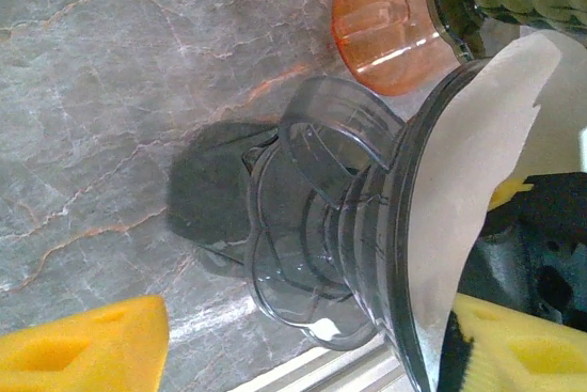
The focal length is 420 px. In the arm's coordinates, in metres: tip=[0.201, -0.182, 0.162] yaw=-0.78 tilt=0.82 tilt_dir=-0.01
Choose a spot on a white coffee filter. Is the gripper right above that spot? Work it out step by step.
White coffee filter: pixel (467, 190)
Where the gripper would land: (117, 248)
Gap right in the picture: about 0.018 m
Gap up in the picture: about 0.027 m
Picture right, in the arm's axes = (cos(yaw), sin(yaw)) = (cos(-0.78), sin(-0.78)) = (0.711, -0.703)
Picture up, in the arm's axes = (-sin(yaw), cos(yaw)) = (0.703, 0.711)
Move = gap right * picture right + gap up * picture up = 0.018 * (0.711, -0.703) + 0.027 * (0.703, 0.711) = (0.032, 0.007) m
New position = tip + move = (0.201, -0.182) + (0.032, 0.007) = (0.233, -0.175) m
Length of the move = sqrt(0.032^2 + 0.007^2) = 0.033 m
Lined up (within 0.02 m)? 0.033 >= 0.02, so no
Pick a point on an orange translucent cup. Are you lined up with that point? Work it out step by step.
Orange translucent cup: pixel (386, 30)
Where the gripper would land: (117, 248)
Gap right in the picture: about 0.136 m
Gap up in the picture: about 0.124 m
Picture right, in the arm's axes = (cos(yaw), sin(yaw)) = (cos(-0.78), sin(-0.78)) = (0.711, -0.703)
Picture up, in the arm's axes = (-sin(yaw), cos(yaw)) = (0.703, 0.711)
Move = gap right * picture right + gap up * picture up = 0.136 * (0.711, -0.703) + 0.124 * (0.703, 0.711) = (0.184, -0.007) m
New position = tip + move = (0.201, -0.182) + (0.184, -0.007) = (0.385, -0.189) m
Length of the move = sqrt(0.184^2 + (-0.007)^2) = 0.184 m
Lined up (within 0.02 m)? 0.184 >= 0.02, so no
